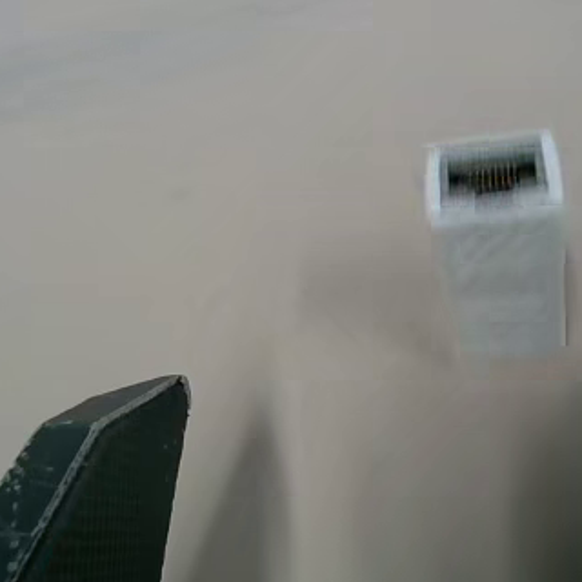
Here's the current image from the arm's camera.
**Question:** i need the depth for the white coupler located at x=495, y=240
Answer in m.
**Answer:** Somewhere near 0.105 meters.

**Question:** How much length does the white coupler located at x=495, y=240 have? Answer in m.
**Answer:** close to 0.036 meters

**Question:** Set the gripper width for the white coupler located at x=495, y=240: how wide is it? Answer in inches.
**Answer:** Around 0.7 inches across.

